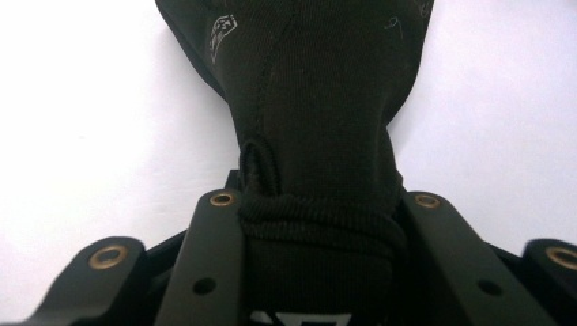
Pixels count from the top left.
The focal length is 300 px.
Question: What's the z-distance of pixel x=436, y=78 from the camera? Round it. Tell me briefly.
Answer: Judging by eye, pixel x=436, y=78 is 14 cm from the camera.

Question: How far from the camera would you say pixel x=304, y=121 is? Round it. Tell me briefly.
Answer: The depth at pixel x=304, y=121 is 7 cm.

Question: Is pixel x=153, y=265 or is pixel x=150, y=198 the farther one from the camera? Answer in a sentence.
Answer: Ranking pixel x=153, y=265 and pixel x=150, y=198 by depth, the farther comes out as pixel x=150, y=198.

